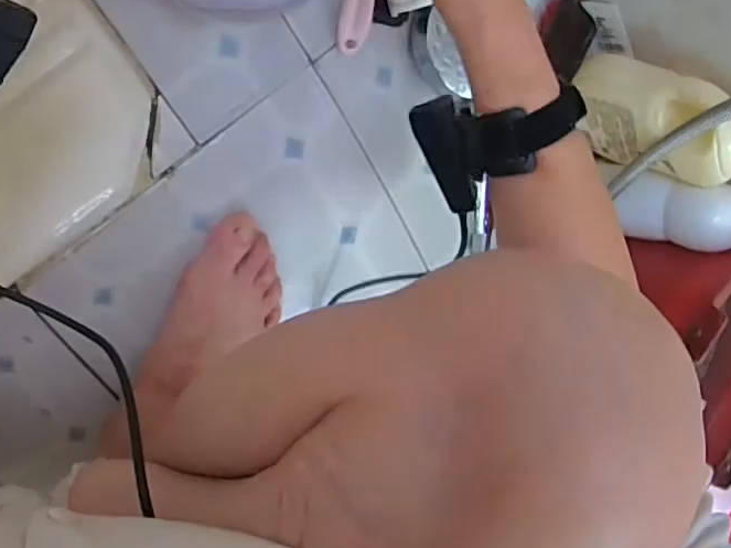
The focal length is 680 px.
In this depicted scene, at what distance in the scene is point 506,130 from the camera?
1.235 ft

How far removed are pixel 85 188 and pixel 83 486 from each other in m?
0.230

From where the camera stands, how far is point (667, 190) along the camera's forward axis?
63.4 cm

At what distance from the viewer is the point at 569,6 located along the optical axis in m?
0.642

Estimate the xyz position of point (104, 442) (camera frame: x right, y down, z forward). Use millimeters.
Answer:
(-224, 158, 569)

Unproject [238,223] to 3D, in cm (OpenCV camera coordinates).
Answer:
(-10.3, -4.1, 54.2)

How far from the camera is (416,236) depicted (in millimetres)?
656

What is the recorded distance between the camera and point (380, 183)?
0.612 metres

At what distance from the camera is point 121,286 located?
1.707ft

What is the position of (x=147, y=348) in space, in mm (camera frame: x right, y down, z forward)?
(-177, 64, 540)

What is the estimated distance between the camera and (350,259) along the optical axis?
0.633m

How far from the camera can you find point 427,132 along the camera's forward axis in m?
0.425

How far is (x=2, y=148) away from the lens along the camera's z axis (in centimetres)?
43.8
